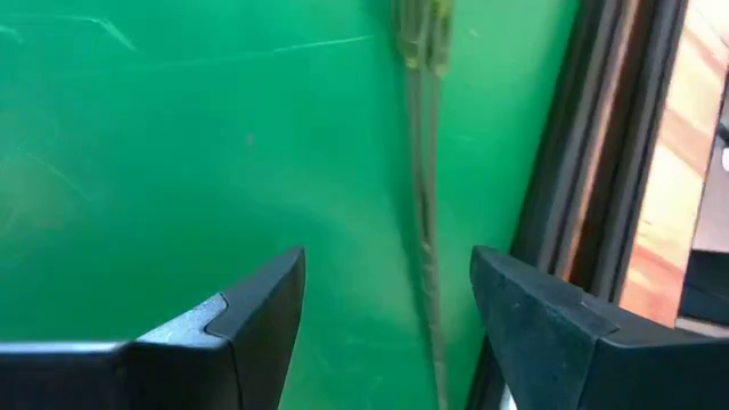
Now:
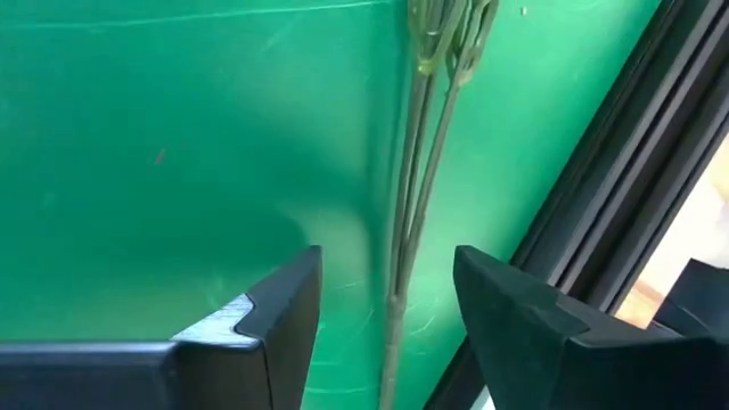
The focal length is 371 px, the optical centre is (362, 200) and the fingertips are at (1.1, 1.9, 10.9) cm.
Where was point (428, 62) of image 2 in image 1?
[414, 60]
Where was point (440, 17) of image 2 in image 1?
[415, 28]
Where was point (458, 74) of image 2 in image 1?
[435, 67]
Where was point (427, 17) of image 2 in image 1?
[406, 30]
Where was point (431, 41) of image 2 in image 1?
[413, 47]
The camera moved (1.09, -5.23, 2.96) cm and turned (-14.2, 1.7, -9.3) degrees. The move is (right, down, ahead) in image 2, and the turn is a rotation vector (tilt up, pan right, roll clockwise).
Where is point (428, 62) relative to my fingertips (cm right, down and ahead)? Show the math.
Same point in image 1: (414, 60)
Lens distortion: small
Corrected for the turn = (414, 60) rotated by (14.2, -1.7, 9.3) degrees = (442, -46)
Parallax in y = -46 − 62 = -108 px
Pixels from centre = -46 − 200 = -246 px
Depth = (focal length × move down − pixels from centre × move ahead) / parallax = (371 × (-5.23) − (-246) × 2.96) / (-108) = (-1940.33 − (-728.16)) / (-108) = -1212.17 / (-108) = 11.2 cm
Right of the camera = (x − centre x) × depth / focal length = (428 − 362) × 11.2 / 371 = 2.0 cm
Down from the camera = (y − centre y) × depth / focal length = (62 − 200) × 11.2 / 371 = -4.2 cm
From the fingertips = (right, down, depth) − fingertips = (2.0, -4.2, 11.2) − (1.1, 1.9, 10.9) = (0.9, -6.1, 0.3) cm
Between the fingers? no
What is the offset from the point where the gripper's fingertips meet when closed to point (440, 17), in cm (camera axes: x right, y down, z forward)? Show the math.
Same point in image 1: (415, 28)
Lens distortion: small
Corrected for the turn = (415, 28) rotated by (14.2, -1.7, 9.3) degrees = (451, -87)
Parallax in y = -87 − 17 = -104 px
Pixels from centre = -87 − 200 = -287 px
Depth = (focal length × move down − pixels from centre × move ahead) / parallax = (371 × (-5.23) − (-287) × 2.96) / (-104) = (-1940.33 − (-849.52)) / (-104) = -1090.81 / (-104) = 10.5 cm
Right of the camera = (x − centre x) × depth / focal length = (440 − 362) × 10.5 / 371 = 2.2 cm
Down from the camera = (y − centre y) × depth / focal length = (17 − 200) × 10.5 / 371 = -5.2 cm
From the fingertips = (right, down, depth) − fingertips = (2.2, -5.2, 10.5) − (1.1, 1.9, 10.9) = (1.1, -7.1, -0.4) cm
Between the fingers? no
